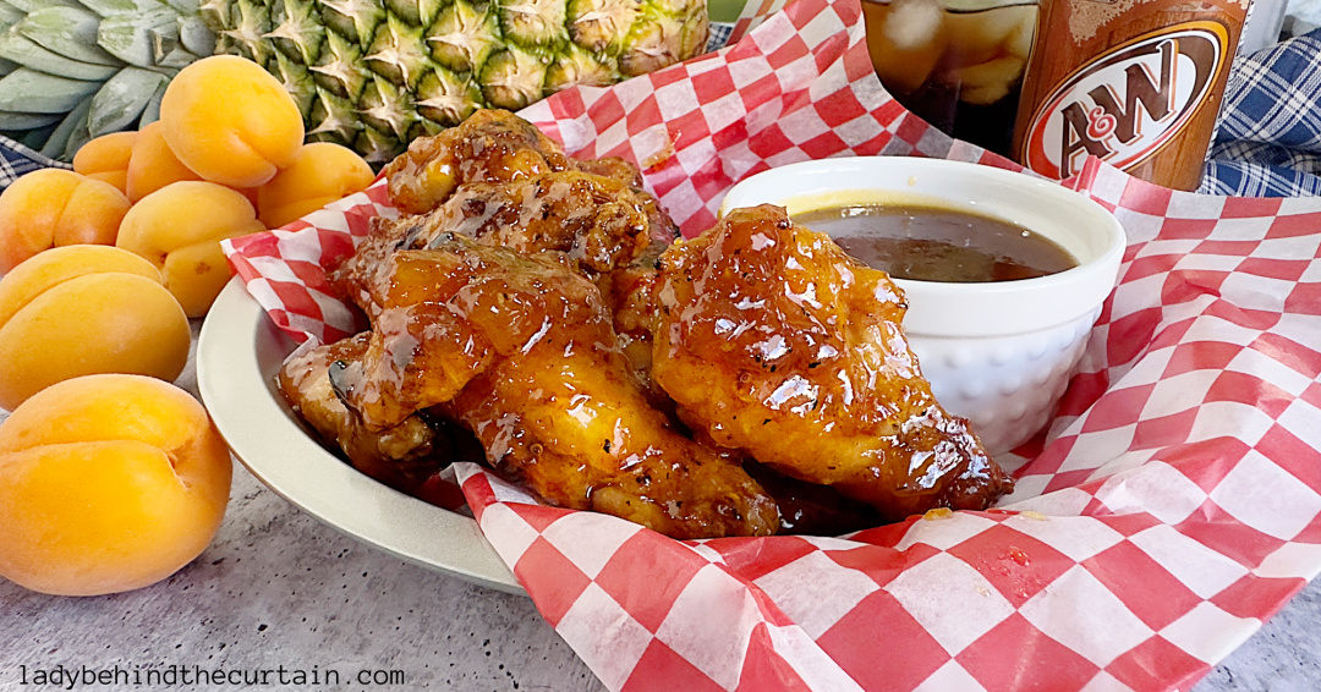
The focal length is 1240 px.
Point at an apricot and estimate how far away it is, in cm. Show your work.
Position in the image: (187, 236)
Edges: (184, 311), (198, 181)
Apparent size = sqrt((198 - 184)^2 + (311 - 181)^2) = 131 px
Real size ≈ 3.9 cm
Depth = focal length * real size / apparent size = 1240 * 3.9 / 131 = 36.9 cm
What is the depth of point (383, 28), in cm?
43.2
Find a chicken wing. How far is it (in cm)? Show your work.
Position in the image: (538, 389)
Edges: (351, 262), (772, 531)
Apparent size = sqrt((772 - 351)^2 + (531 - 262)^2) = 500 px
Real size ≈ 9.6 cm
Depth = focal length * real size / apparent size = 1240 * 9.6 / 500 = 23.8 cm
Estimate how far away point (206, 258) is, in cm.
37.0
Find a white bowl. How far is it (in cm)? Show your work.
Position in the image: (977, 323)
Edges: (820, 160), (1076, 362)
Apparent size = sqrt((1076 - 820)^2 + (362 - 160)^2) = 326 px
Real size ≈ 7.8 cm
Depth = focal length * real size / apparent size = 1240 * 7.8 / 326 = 29.7 cm
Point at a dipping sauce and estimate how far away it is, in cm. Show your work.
Position in the image: (938, 243)
Edges: (793, 217), (1075, 264)
Apparent size = sqrt((1075 - 793)^2 + (264 - 217)^2) = 286 px
Real size ≈ 7.2 cm
Depth = focal length * real size / apparent size = 1240 * 7.2 / 286 = 31.2 cm
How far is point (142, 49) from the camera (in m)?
0.492
